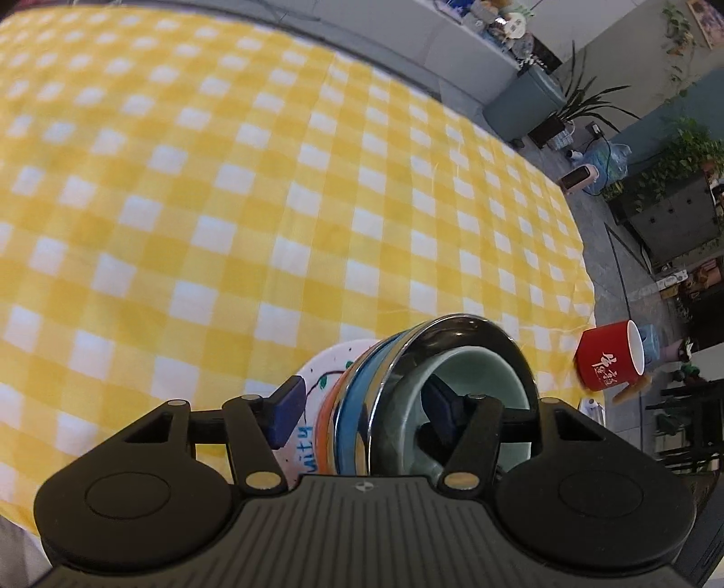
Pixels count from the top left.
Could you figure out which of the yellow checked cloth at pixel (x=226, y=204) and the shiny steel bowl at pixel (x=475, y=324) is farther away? The yellow checked cloth lies farther out.
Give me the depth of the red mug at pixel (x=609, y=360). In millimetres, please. Its depth is about 361 millimetres.
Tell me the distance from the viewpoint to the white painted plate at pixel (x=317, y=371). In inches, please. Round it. Roughly 9 inches.
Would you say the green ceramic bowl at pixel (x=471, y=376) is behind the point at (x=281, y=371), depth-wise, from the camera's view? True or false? False.
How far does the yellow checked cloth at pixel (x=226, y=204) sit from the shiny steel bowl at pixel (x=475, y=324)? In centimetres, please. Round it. Looks like 19 centimetres.
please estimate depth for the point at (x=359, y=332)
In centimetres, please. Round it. 25 centimetres.
